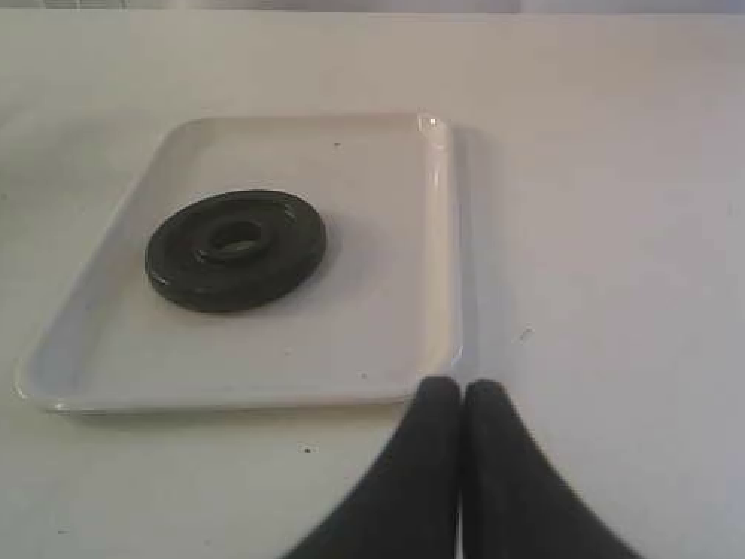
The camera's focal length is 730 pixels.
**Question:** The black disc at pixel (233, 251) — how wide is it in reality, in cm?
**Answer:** roughly 9.3 cm

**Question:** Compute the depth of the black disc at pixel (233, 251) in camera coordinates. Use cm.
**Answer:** Depth: 39.2 cm.

